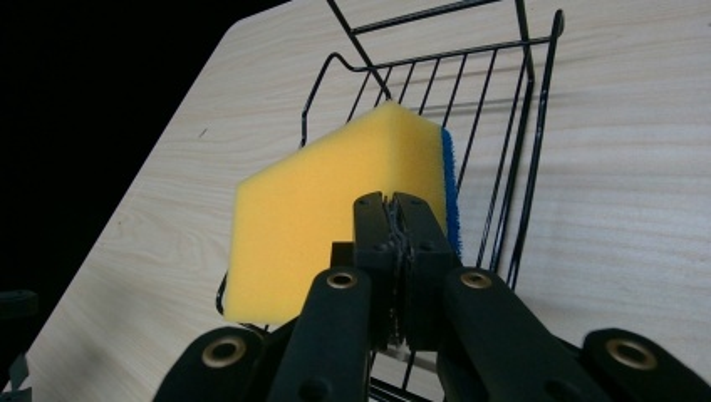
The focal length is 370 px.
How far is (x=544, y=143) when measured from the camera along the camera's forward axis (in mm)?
203

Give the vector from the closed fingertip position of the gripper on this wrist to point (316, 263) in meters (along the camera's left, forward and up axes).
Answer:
(0.023, 0.018, -0.014)

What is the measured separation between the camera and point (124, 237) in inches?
16.41

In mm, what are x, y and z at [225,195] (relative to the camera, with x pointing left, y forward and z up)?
(122, 346, 6)

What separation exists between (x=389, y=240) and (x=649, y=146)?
0.17m

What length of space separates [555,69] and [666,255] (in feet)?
0.41

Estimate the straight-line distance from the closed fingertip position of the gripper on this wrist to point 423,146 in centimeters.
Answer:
4.0

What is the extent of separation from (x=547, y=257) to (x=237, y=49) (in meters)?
0.48

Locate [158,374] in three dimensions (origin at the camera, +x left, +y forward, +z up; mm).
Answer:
(151, 278, -133)

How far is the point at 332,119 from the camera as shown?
12.33 inches

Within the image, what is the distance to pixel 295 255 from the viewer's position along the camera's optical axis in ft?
0.48

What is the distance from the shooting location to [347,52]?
1.157ft

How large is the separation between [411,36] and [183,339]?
0.31 m

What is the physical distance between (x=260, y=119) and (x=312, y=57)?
0.282ft

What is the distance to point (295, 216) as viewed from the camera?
0.15m

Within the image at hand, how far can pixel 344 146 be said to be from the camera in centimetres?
13.9

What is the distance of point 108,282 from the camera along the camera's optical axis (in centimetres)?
38.7

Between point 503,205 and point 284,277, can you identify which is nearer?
point 284,277

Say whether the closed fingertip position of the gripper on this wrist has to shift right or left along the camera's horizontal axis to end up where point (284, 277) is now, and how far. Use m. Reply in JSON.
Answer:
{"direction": "left", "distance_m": 0.037}

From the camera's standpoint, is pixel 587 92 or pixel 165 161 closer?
pixel 587 92

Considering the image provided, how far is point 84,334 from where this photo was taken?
36.3 cm

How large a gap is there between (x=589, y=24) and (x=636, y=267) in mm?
157

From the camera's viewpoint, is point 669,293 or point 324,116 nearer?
point 669,293

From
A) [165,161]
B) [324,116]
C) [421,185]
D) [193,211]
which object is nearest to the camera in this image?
[421,185]

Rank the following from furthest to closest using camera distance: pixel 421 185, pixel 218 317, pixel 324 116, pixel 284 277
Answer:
pixel 324 116 → pixel 218 317 → pixel 284 277 → pixel 421 185

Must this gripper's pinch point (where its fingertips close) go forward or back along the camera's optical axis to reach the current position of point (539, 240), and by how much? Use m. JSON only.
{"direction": "forward", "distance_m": 0.067}

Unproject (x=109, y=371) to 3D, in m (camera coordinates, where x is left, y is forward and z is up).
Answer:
(0.211, 0.312, -0.147)
